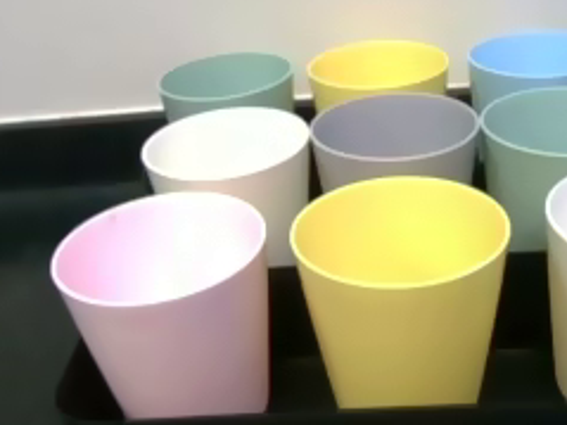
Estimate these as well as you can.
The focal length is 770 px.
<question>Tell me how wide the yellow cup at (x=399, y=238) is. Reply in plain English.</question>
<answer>Around 0.066 metres across.</answer>
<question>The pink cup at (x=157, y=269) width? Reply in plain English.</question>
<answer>Looks like 0.067 metres.</answer>
